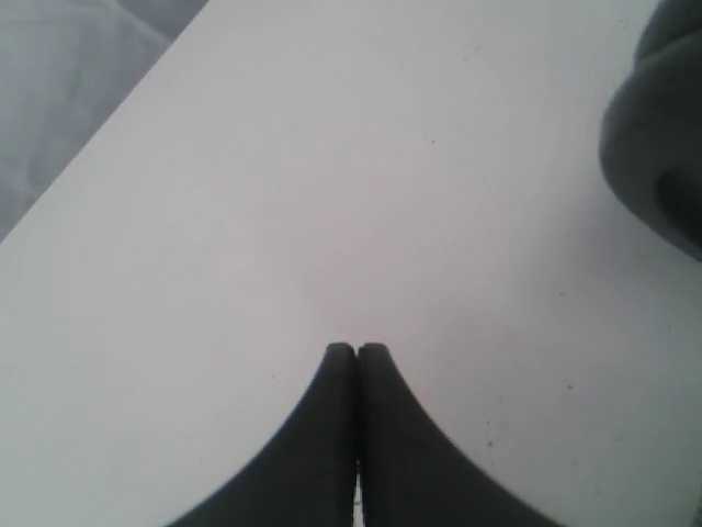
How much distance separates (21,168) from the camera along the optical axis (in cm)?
38.2

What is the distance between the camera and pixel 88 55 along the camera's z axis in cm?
37.0

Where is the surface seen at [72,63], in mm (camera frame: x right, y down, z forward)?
(-186, -119, 368)

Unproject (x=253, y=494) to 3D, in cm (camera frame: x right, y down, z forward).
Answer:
(-1.2, 3.1, 6.7)

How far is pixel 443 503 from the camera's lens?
0.07 m

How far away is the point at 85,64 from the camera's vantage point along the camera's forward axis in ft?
1.22

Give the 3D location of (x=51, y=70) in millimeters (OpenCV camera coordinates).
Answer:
(-200, -113, 365)

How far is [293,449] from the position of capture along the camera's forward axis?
77mm

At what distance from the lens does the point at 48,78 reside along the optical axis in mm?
367

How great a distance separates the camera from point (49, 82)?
0.37m

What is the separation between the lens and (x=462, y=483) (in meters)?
0.07

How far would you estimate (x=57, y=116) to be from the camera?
37.9 centimetres
